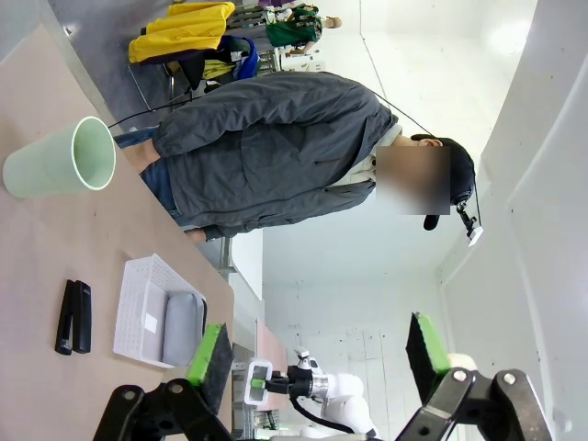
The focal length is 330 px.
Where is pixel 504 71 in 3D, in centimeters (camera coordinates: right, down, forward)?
(261.9, -193.1, 324.8)

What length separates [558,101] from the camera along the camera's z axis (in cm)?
133.7

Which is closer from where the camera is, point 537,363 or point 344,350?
point 537,363

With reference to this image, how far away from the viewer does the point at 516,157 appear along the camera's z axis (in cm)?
187.1

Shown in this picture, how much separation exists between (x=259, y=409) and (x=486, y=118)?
3520 millimetres

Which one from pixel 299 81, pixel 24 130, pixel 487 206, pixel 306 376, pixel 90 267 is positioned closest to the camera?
pixel 24 130

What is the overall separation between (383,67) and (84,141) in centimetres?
398.3

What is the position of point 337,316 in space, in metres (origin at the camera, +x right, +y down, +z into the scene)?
(0.464, 0.972, 3.482)

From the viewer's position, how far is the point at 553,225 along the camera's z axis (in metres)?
1.536

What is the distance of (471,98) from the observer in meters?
3.235

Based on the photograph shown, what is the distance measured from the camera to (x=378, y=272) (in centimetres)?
345.0

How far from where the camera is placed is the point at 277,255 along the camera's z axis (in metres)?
3.234

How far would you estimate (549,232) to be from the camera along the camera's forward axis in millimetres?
1573

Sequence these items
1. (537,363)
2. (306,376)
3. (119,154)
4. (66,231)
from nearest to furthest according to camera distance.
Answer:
(66,231)
(119,154)
(306,376)
(537,363)

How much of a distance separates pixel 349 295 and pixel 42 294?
132.30 inches

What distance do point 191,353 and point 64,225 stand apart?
0.418 m

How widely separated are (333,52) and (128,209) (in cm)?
399.7

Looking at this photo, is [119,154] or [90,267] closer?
[90,267]

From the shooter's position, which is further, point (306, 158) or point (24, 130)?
point (306, 158)

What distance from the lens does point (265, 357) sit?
2.146 metres

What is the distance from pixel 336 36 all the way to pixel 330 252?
292.4 cm

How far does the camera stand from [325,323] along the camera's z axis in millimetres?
3477

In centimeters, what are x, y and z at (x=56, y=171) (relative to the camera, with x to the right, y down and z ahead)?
(-26.7, -6.2, 30.4)
